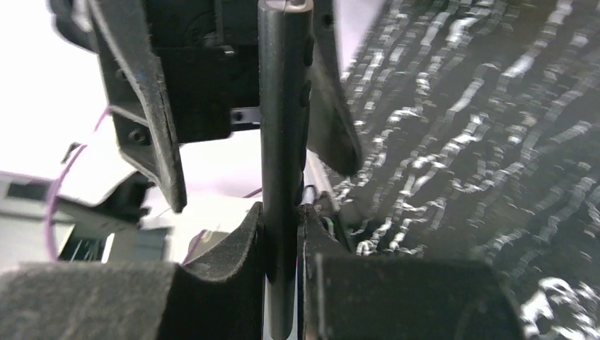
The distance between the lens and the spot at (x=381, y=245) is 47.4 centimeters.
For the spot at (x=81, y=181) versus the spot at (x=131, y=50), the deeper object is the spot at (x=81, y=181).
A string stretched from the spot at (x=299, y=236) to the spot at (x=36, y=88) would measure 74.2 centimeters.
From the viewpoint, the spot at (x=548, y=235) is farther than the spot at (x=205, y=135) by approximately 10.6 centimeters.
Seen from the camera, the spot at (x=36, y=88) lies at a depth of 59.6 centimeters.
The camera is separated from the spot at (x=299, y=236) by 10.0 centimeters.
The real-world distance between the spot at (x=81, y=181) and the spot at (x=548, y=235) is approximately 50.4 centimeters.
